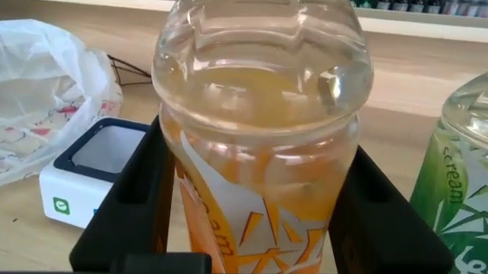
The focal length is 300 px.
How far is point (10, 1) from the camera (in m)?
0.728
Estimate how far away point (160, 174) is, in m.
0.090
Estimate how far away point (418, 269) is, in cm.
6.4
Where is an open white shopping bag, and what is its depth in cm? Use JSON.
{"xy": [15, 99], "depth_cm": 53.8}
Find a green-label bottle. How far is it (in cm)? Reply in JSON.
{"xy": [477, 171], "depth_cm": 15.9}
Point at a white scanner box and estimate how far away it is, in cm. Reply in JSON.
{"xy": [97, 175], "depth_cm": 28.4}
